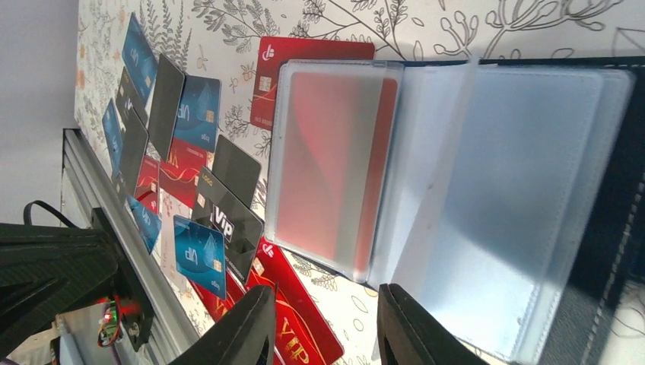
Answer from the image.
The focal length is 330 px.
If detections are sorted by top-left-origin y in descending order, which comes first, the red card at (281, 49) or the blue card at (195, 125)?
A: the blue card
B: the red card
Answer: A
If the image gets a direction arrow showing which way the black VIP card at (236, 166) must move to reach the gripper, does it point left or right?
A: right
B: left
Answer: A
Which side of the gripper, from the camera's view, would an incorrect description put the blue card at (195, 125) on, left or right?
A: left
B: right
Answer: B
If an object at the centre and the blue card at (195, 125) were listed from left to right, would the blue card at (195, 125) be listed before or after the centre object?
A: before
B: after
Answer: A
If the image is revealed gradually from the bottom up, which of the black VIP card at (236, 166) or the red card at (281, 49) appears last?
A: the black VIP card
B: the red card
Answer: B
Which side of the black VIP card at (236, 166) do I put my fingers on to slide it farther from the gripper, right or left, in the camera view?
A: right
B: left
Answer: A
